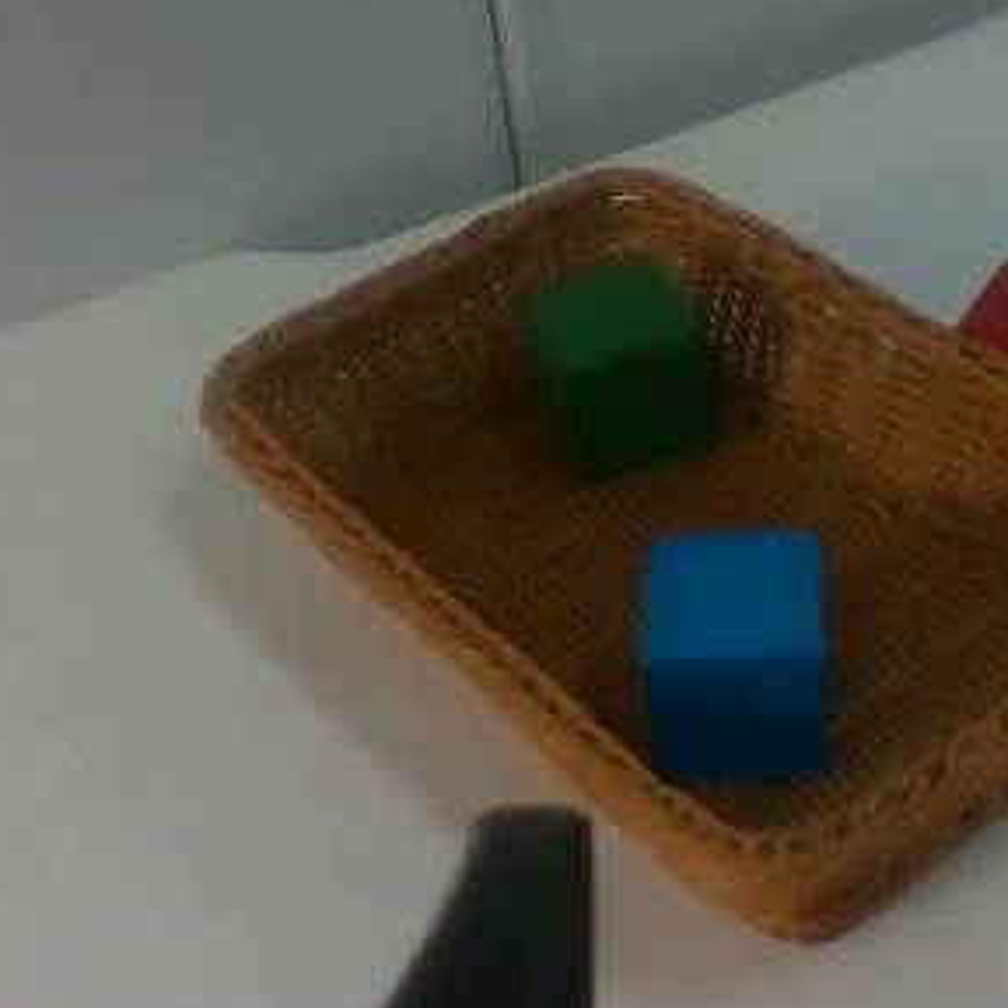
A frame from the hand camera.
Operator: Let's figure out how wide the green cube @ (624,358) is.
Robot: 5 cm
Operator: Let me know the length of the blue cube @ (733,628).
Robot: 7 cm
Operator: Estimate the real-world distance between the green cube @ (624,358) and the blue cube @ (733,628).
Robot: 13 cm
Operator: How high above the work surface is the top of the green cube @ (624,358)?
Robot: 6 cm
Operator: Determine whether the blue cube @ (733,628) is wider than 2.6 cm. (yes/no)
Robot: yes
